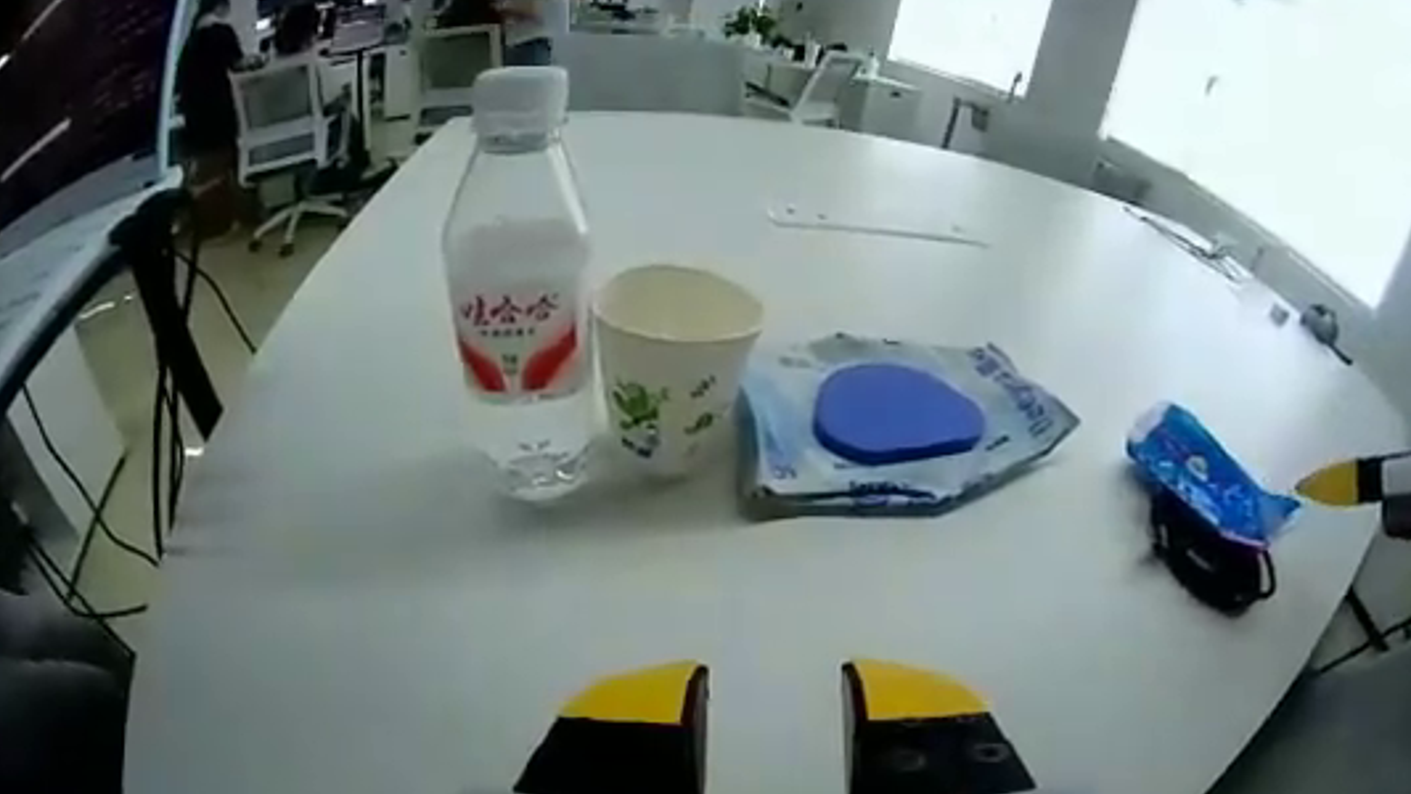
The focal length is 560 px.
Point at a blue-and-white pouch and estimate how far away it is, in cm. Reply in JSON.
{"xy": [898, 419], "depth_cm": 30.8}
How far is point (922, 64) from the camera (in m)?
3.596
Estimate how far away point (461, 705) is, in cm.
15.7
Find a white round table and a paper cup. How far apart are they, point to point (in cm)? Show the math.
White round table: at (390, 586), depth ≈ 18.3 cm
Paper cup: at (676, 361), depth ≈ 21.1 cm
Difference in the image plane ≈ 15.1 cm
Depth difference = 21.1 − 18.3 = 2.8 cm
Straight-line distance = √(difference in the image plane² + depth difference²) = √(15.1² + 2.8²) = 15.4 cm
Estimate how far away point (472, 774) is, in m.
0.139
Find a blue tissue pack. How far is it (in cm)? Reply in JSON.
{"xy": [1203, 467], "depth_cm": 30.5}
